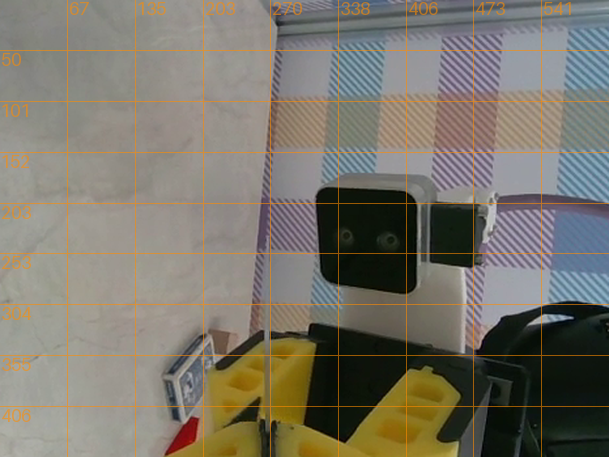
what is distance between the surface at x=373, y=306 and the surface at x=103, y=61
~0.341 meters

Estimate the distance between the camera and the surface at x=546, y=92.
~0.800 meters

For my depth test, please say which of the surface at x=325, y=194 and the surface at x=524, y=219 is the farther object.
The surface at x=524, y=219

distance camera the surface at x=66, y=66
~0.388 meters

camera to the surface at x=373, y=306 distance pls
~0.215 meters

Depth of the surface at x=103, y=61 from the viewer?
~0.431 meters

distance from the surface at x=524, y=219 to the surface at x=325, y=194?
~0.660 meters

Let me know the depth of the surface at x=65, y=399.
~0.399 meters

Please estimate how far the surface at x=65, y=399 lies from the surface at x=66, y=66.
~0.266 meters

